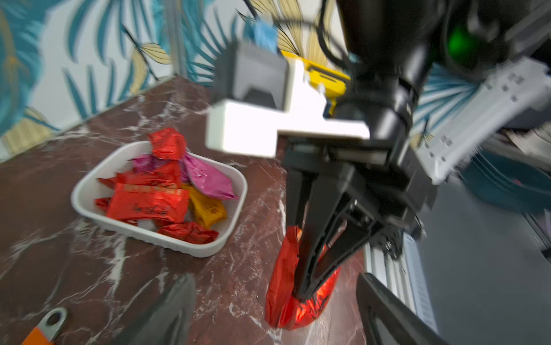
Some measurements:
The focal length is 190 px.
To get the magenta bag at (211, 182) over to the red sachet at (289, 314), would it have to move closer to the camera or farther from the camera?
closer
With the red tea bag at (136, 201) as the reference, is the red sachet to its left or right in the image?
right
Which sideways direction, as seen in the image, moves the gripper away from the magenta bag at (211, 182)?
right
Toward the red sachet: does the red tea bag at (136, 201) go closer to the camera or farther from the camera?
closer
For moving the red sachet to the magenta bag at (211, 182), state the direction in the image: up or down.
up
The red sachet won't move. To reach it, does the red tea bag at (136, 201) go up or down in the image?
down
